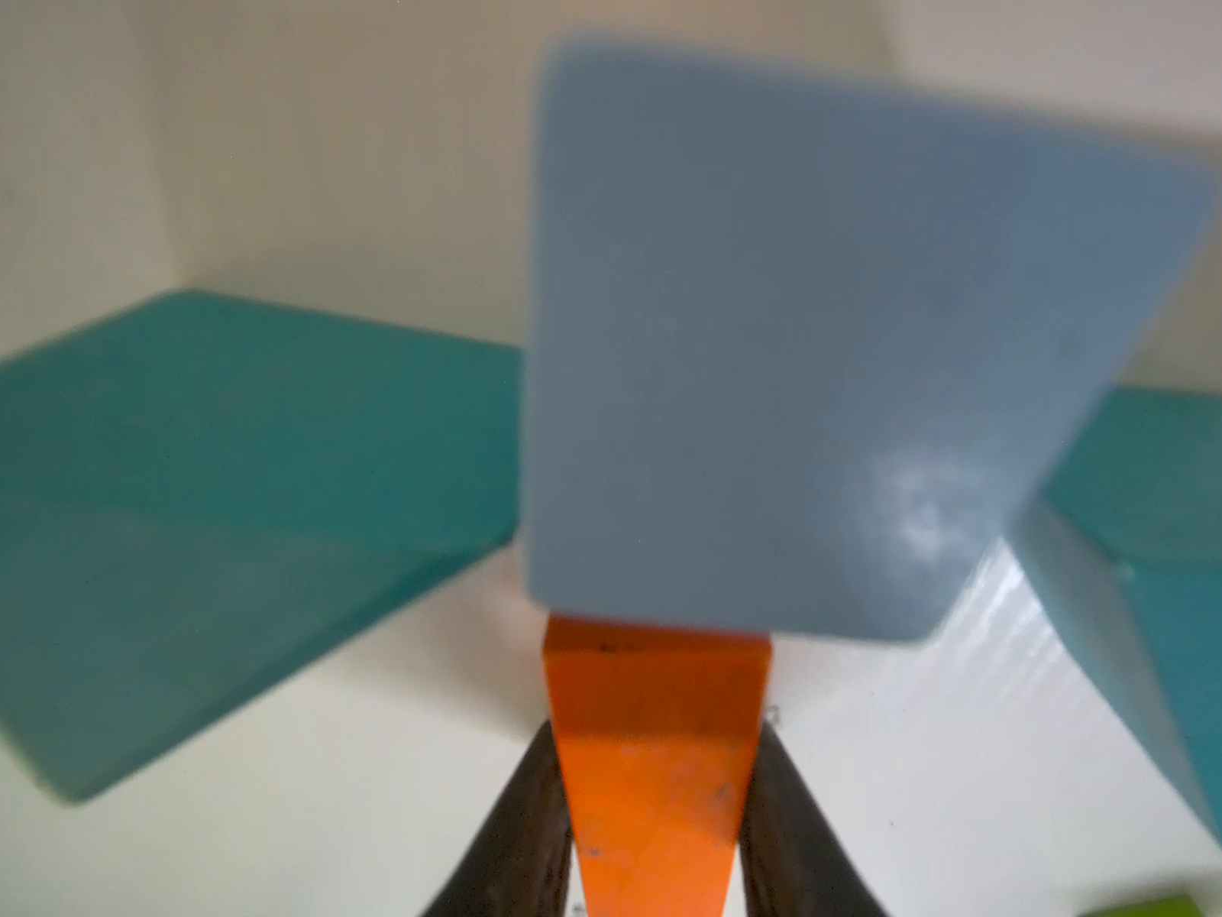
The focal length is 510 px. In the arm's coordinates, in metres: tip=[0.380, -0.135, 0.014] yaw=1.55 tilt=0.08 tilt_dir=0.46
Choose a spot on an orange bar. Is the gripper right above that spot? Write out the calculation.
Orange bar: at (640, 823)
Going straight down, the gripper lands at: (657, 746)
Offset right in the picture ≈ -0.003 m
Offset up in the picture ≈ 0.004 m
Picture right, in the arm's axes = (cos(yaw), sin(yaw)) = (cos(1.55), sin(1.55)) = (0.021, 1.000)
Picture up, in the arm's axes = (-sin(yaw), cos(yaw)) = (-1.000, 0.021)
Move = offset right * picture right + offset up * picture up = -0.003 * (0.021, 1.000) + 0.004 * (-1.000, 0.021) = (-0.004, -0.003) m
Goal = tip + move = (0.380, -0.135) + (-0.004, -0.003) = (0.376, -0.138) m
Length of the move = sqrt((-0.004)^2 + (-0.003)^2) = 0.005 m
Lined up (within 0.02 m)? 0.005 < 0.02, so yes
